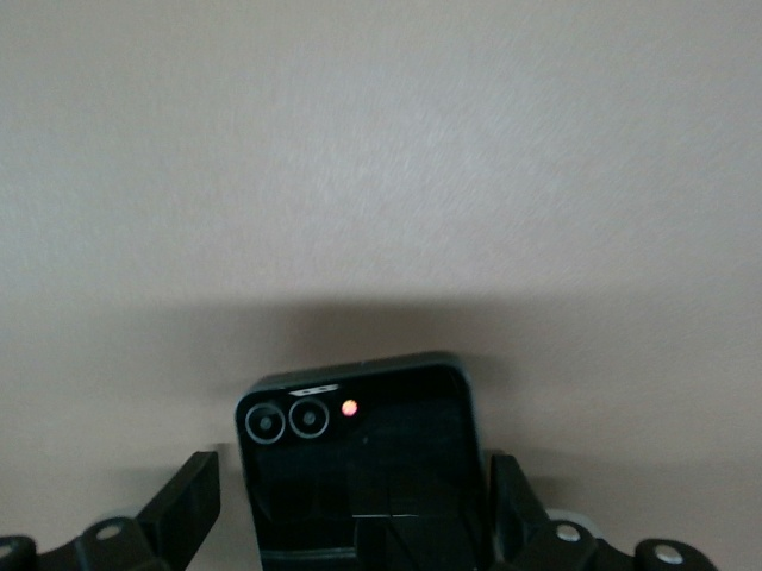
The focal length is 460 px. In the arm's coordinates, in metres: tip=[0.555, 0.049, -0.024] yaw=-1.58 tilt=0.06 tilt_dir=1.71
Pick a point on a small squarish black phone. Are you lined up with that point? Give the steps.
Small squarish black phone: pixel (357, 464)
Where the gripper would land: (355, 464)
Offset right in the image ≈ 0.005 m
Offset up in the image ≈ 0.014 m
Image right, in the arm's axes = (cos(yaw), sin(yaw)) = (cos(-1.58), sin(-1.58)) = (-0.009, -1.000)
Image up, in the arm's axes = (-sin(yaw), cos(yaw)) = (1.000, -0.009)
Move = offset right * image right + offset up * image up = 0.005 * (-0.009, -1.000) + 0.014 * (1.000, -0.009) = (0.014, -0.005) m
New position = tip + move = (0.555, 0.049) + (0.014, -0.005) = (0.569, 0.044) m
Distance to move = sqrt(0.014^2 + (-0.005)^2) = 0.015 m
Lined up (within 0.02 m)? 0.015 < 0.02, so yes
